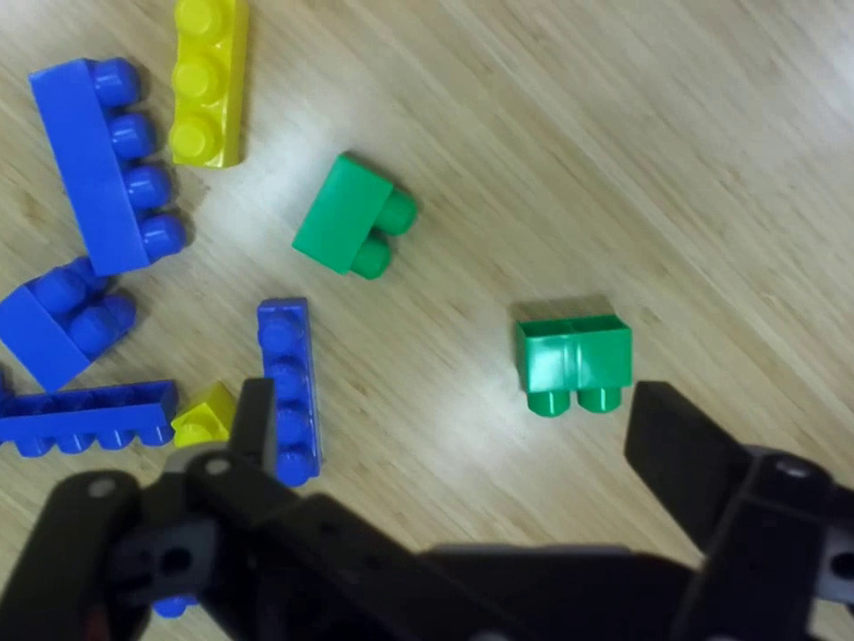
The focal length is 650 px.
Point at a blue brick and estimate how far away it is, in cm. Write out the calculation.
Pixel: (84, 90)
Edge pixels: (77, 59), (146, 266)
Size in pixels = sqrt((146 - 77)**2 + (266 - 59)**2) = 218 px
Real size ~ 12.7 cm
Depth = focal length * real size / size in pixels = 650 * 12.7 / 218 = 37.9 cm
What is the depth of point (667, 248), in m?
0.414
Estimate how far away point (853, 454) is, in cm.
43.8
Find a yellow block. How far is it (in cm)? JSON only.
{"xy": [206, 130], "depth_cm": 36.6}
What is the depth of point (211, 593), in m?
0.116
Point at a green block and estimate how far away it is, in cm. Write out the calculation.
Pixel: (365, 212)
Edge pixels: (331, 268), (382, 178)
Size in pixels = sqrt((382 - 331)**2 + (268 - 178)**2) = 103 px
Real size ~ 6.3 cm
Depth = focal length * real size / size in pixels = 650 * 6.3 / 103 = 39.8 cm
